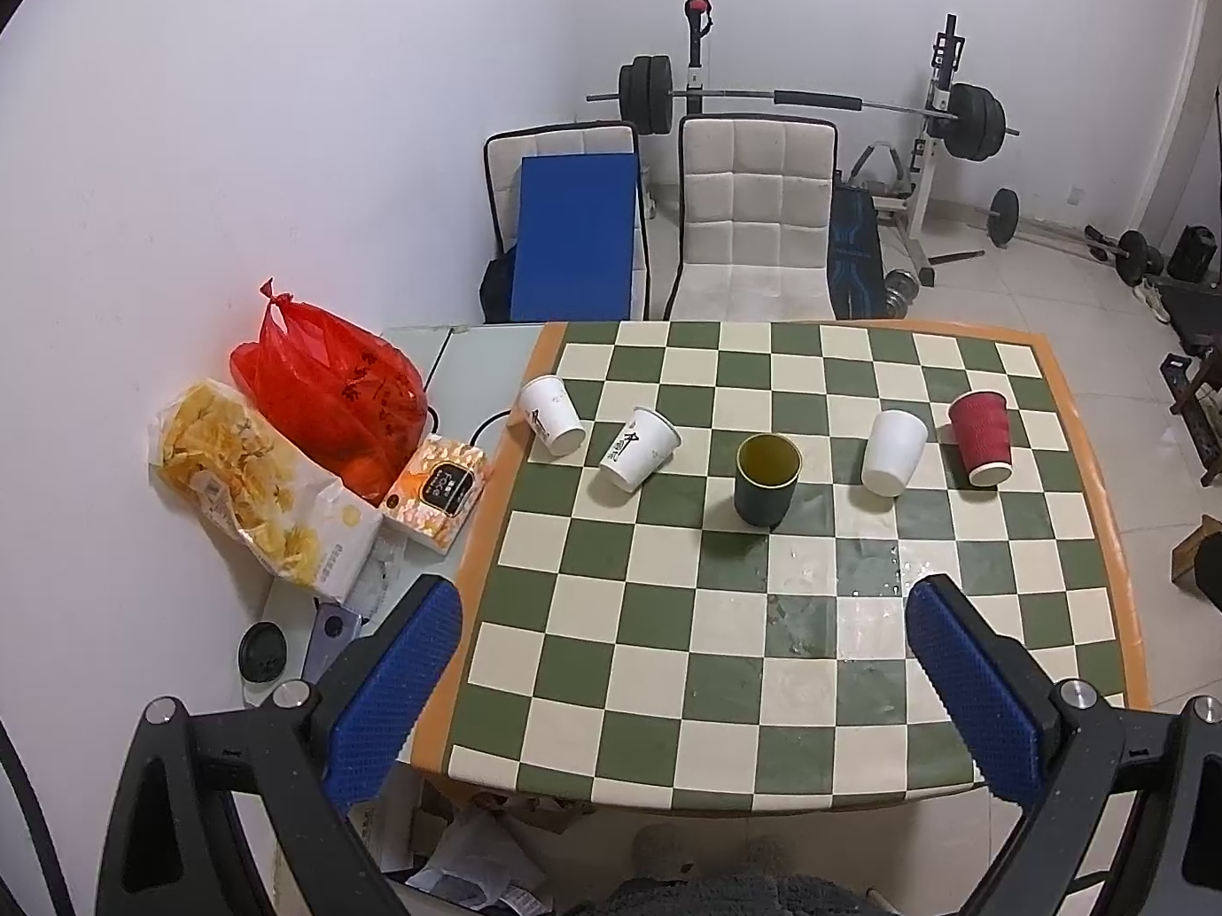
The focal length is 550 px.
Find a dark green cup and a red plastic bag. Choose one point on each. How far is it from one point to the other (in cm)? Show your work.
Dark green cup: at (767, 459), depth ≈ 60.2 cm
Red plastic bag: at (345, 395), depth ≈ 59.5 cm
Gap across the image ≈ 52.6 cm
Depth gap = 60.2 - 59.5 = 0.7 cm
Distance = sqrt(gap across the image^2 + depth gap^2) = sqrt(52.6^2 + 0.7^2) = 52.6 cm
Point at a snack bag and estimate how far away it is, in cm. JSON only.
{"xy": [310, 531], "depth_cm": 51.8}
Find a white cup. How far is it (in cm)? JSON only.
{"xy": [900, 435], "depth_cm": 62.7}
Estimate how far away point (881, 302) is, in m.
1.792
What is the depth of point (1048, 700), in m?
0.065
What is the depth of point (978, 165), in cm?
215.5
